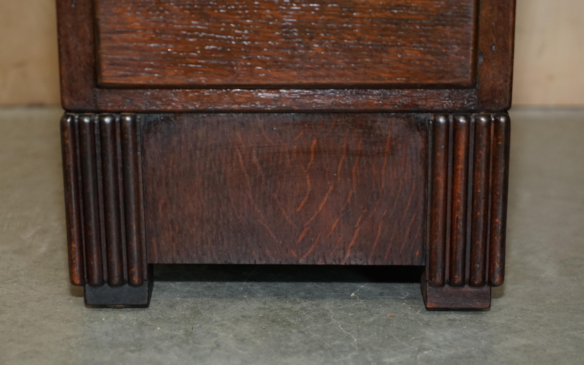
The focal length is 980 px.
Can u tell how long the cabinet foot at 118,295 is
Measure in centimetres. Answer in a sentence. The true length of the cabinet foot at 118,295, not its pixel size, is 6.5 cm.
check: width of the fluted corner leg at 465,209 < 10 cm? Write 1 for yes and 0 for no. 1
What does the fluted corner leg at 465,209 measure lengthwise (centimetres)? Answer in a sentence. Measured along its longest side, the fluted corner leg at 465,209 is about 18.4 cm.
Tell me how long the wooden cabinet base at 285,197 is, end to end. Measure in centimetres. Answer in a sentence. In the real world, the longest dimension of the wooden cabinet base at 285,197 is about 42.2 cm.
